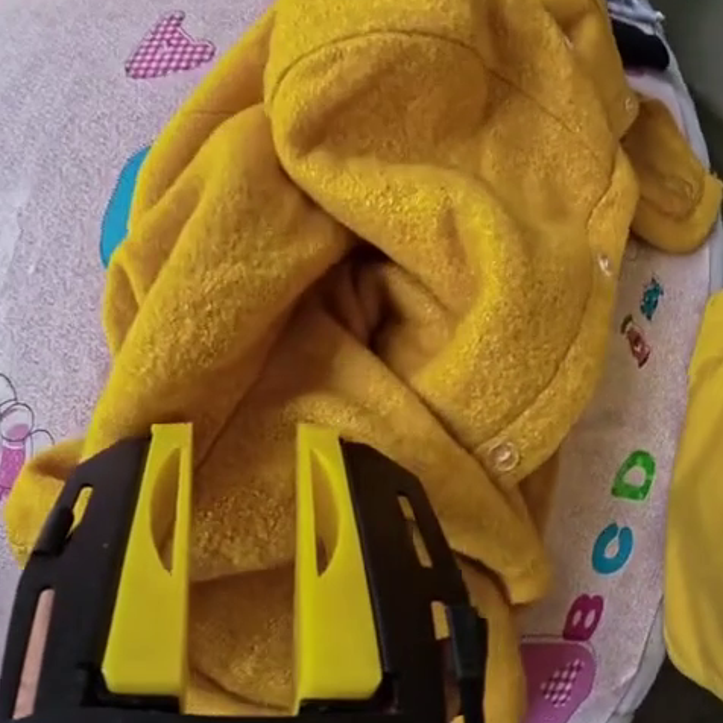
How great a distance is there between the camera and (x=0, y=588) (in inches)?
9.19

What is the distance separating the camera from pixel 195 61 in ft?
1.091

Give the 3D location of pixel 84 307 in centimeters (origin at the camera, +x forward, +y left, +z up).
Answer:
(28.4, 20.8, 5.0)

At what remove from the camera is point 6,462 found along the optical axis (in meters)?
0.253

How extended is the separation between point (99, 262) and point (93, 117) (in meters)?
0.153

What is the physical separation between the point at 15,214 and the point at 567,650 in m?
0.619

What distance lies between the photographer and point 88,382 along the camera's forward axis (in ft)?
0.905

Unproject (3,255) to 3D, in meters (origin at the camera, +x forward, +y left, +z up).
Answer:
(0.278, 0.294, 0.107)

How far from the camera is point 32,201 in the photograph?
0.948 feet

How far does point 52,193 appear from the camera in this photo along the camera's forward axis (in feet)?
0.962

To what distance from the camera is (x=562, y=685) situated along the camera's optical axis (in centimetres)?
30.6

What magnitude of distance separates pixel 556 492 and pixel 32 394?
425mm

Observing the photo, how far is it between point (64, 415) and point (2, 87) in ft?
1.236

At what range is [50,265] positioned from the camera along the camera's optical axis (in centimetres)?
28.4

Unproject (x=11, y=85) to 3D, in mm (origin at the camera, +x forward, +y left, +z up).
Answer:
(303, 328, 318)

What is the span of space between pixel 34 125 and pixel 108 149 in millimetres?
99

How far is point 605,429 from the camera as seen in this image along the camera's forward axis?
0.339 metres
